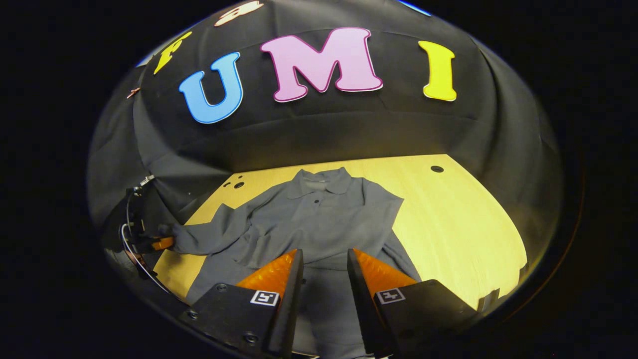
> Point to the grey garment, then give the depth in cm. If something is missing from the image, reply "missing".
(319, 219), 40 centimetres
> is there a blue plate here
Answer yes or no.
no
